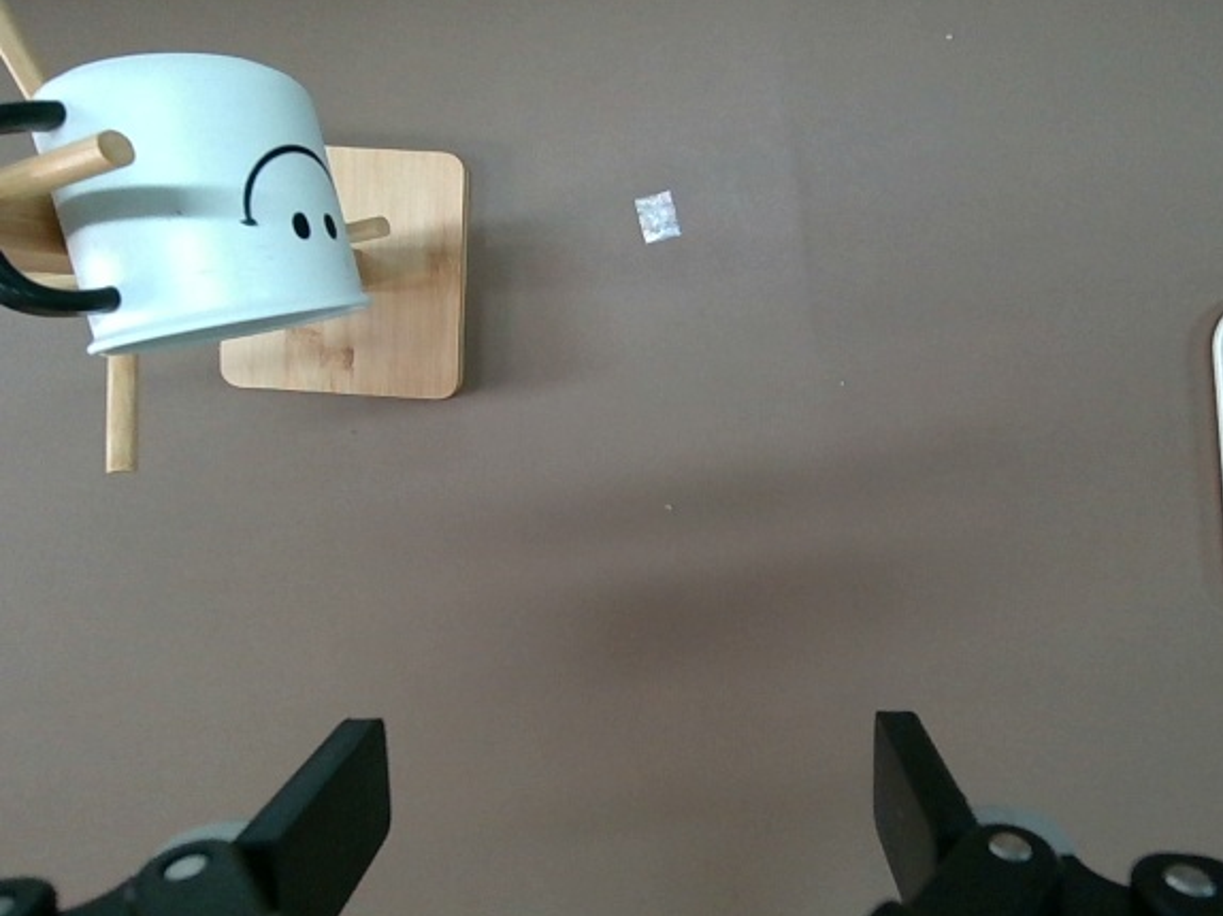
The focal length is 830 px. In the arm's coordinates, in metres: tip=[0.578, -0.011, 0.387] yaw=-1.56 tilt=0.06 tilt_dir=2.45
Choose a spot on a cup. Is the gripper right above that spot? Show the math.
Cup: at (209, 241)
Spot straight below the gripper: (696, 436)
Error right in the picture ≈ -0.147 m
Error up in the picture ≈ 0.110 m
Picture right, in the arm's axes = (cos(yaw), sin(yaw)) = (cos(-1.56), sin(-1.56)) = (0.011, -1.000)
Picture up, in the arm's axes = (-sin(yaw), cos(yaw)) = (1.000, 0.011)
Move = error right × picture right + error up × picture up = -0.147 × (0.011, -1.000) + 0.110 × (1.000, 0.011) = (0.108, 0.148) m
New position = tip + move = (0.578, -0.011) + (0.108, 0.148) = (0.686, 0.137) m
Distance to move = √(0.108² + 0.148²) = 0.183 m
Lined up (within 0.02 m)? 0.183 ≥ 0.02, so no
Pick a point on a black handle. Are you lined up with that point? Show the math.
Black handle: at (92, 301)
Spot straight below the gripper: (696, 436)
Error right in the picture ≈ -0.180 m
Error up in the picture ≈ 0.091 m
Picture right, in the arm's axes = (cos(yaw), sin(yaw)) = (cos(-1.56), sin(-1.56)) = (0.011, -1.000)
Picture up, in the arm's axes = (-sin(yaw), cos(yaw)) = (1.000, 0.011)
Move = error right × picture right + error up × picture up = -0.180 × (0.011, -1.000) + 0.091 × (1.000, 0.011) = (0.089, 0.181) m
New position = tip + move = (0.578, -0.011) + (0.089, 0.181) = (0.667, 0.170) m
Distance to move = √(0.089² + 0.181²) = 0.202 m
Lined up (within 0.02 m)? 0.202 ≥ 0.02, so no
